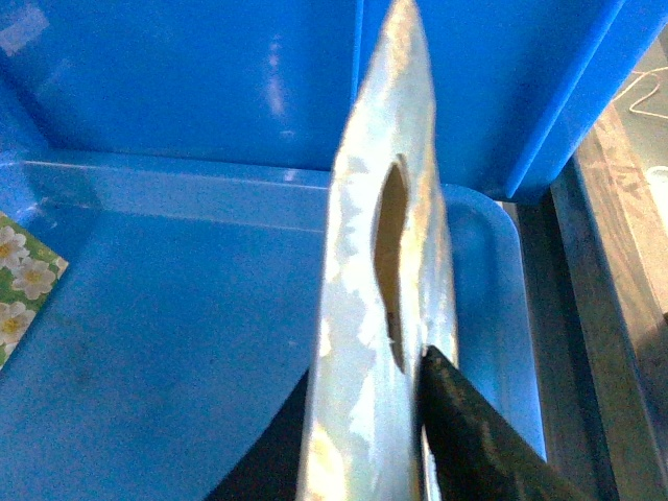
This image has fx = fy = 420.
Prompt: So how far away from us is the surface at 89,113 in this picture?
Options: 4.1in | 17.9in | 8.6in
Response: 8.6in

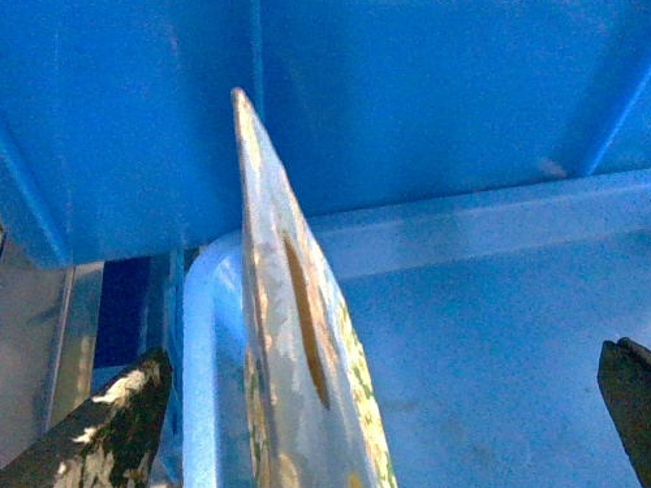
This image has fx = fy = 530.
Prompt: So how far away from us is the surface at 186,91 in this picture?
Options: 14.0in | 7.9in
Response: 7.9in

